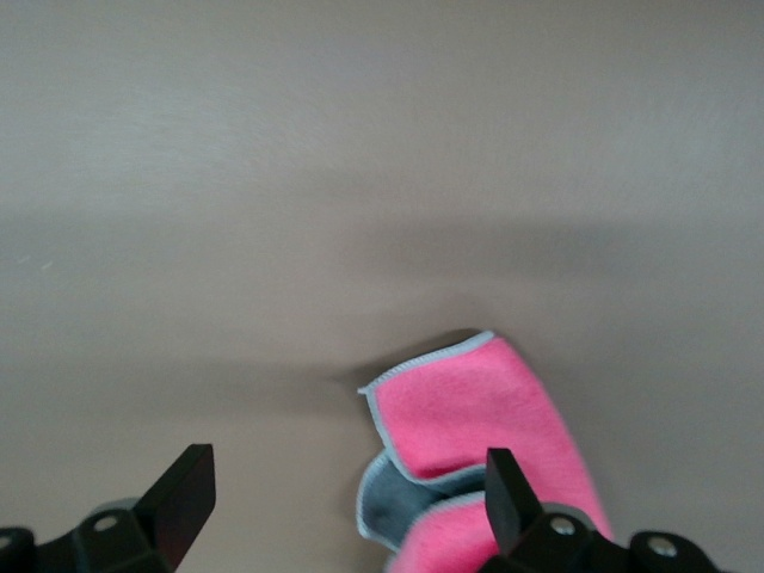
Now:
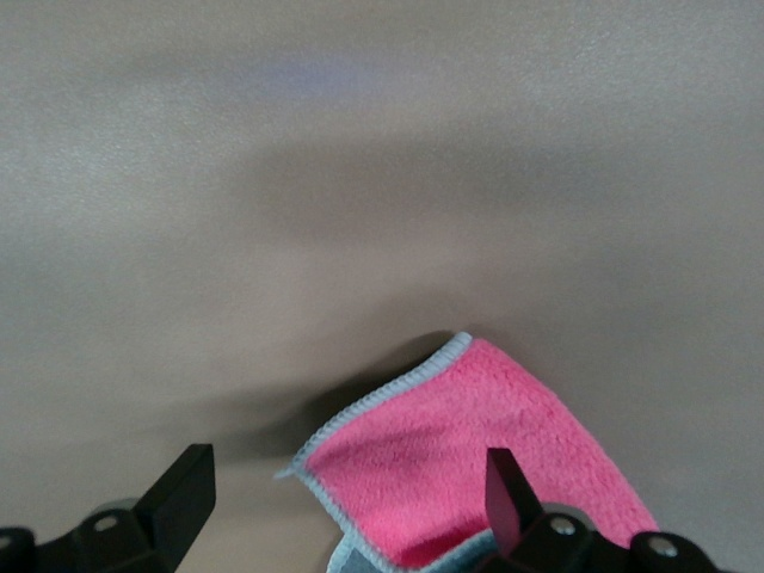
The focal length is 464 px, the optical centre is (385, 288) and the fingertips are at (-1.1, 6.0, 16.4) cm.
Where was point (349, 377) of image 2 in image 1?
[411, 343]
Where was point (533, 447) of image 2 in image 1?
[519, 414]
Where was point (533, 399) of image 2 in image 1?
[525, 382]
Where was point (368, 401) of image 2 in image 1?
[422, 359]
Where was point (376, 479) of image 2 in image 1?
[414, 416]
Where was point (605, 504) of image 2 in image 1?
[560, 462]
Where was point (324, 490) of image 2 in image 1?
[379, 414]
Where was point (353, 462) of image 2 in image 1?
[402, 400]
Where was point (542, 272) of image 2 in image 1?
[547, 303]
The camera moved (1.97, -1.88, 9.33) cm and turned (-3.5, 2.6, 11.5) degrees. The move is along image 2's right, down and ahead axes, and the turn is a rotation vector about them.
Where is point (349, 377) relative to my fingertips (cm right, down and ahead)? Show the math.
Same point in image 1: (411, 343)
Lens distortion: small
Corrected for the turn = (411, 343) rotated by (3.5, -2.6, -11.5) degrees = (398, 310)
Disparity in y = 310 - 377 = -67 px
Pixels from centre = 310 - 288 = 22 px
Depth = (focal length * move down - pixels from centre * move ahead) / disparity = (464 * (-1.88) - 22 * 9.33) / (-67) = (-872.32 - 205.26) / (-67) = -1077.58 / (-67) = 16.1 cm
Right of the camera = (x - centre x) * depth / focal length = (349 - 385) * 16.1 / 464 = -1.2 cm
Down from the camera = (y - centre y) * depth / focal length = (377 - 288) * 16.1 / 464 = 3.1 cm
From the fingertips = (right, down, depth) - fingertips = (-1.2, 3.1, 16.1) - (-1.1, 6.0, 16.4) = (-0.1, -2.9, -0.3) cm
If I closed now, would that point be between the fingertips? no
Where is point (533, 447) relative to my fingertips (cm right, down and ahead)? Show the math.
Same point in image 1: (519, 414)
Lens distortion: small
Corrected for the turn = (519, 414) rotated by (3.5, -2.6, -11.5) degrees = (514, 357)
Disparity in y = 357 - 447 = -90 px
Pixels from centre = 357 - 288 = 69 px
Depth = (focal length * move down - pixels from centre * move ahead) / disparity = (464 * (-1.88) - 69 * 9.33) / (-90) = (-872.32 - 643.77) / (-90) = -1516.09 / (-90) = 16.8 cm
Right of the camera = (x - centre x) * depth / focal length = (533 - 385) * 16.8 / 464 = 5.4 cm
Down from the camera = (y - centre y) * depth / focal length = (447 - 288) * 16.8 / 464 = 5.8 cm
From the fingertips = (right, down, depth) - fingertips = (5.4, 5.8, 16.8) - (-1.1, 6.0, 16.4) = (6.5, -0.2, 0.4) cm
If I closed now, would that point be between the fingertips? no
